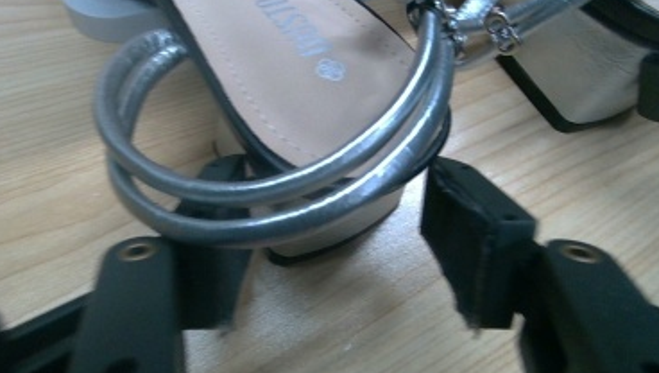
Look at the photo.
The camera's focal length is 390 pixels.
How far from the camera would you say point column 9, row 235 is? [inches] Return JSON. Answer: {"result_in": 4.5}
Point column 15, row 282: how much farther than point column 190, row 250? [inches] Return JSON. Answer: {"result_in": 1.3}
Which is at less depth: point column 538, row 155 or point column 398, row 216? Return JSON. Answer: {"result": "point column 398, row 216"}
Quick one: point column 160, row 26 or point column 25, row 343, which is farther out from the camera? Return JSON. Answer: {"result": "point column 160, row 26"}
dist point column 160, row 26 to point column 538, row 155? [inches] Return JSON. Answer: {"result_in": 6.5}
